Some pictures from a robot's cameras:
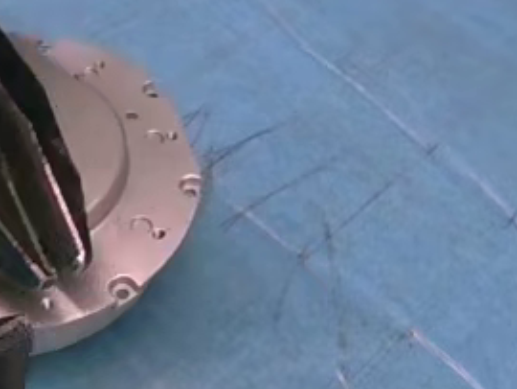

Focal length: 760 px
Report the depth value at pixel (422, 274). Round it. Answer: Approx. 24 centimetres.
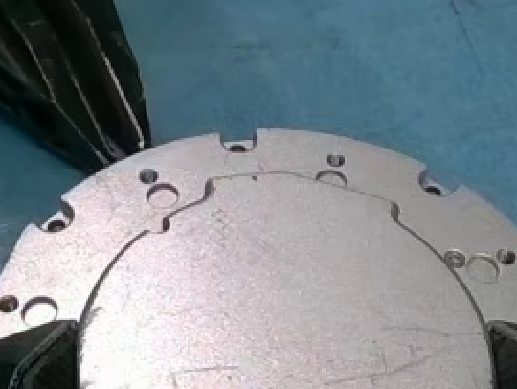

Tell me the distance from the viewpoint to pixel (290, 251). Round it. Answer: Approx. 11 centimetres.
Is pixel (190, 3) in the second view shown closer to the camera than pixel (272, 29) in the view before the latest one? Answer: Yes.
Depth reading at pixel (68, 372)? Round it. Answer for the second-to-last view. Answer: Approx. 20 centimetres.
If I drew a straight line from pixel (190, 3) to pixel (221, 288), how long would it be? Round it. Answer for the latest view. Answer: Approx. 13 centimetres.
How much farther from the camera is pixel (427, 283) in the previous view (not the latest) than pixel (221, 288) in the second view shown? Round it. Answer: 13 centimetres.
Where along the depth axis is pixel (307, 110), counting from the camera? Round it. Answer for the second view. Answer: Approx. 19 centimetres.
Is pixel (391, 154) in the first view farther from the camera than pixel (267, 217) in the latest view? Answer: Yes.
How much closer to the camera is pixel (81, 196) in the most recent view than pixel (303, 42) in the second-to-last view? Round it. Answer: 18 centimetres.
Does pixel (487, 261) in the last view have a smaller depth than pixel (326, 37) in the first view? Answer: Yes.
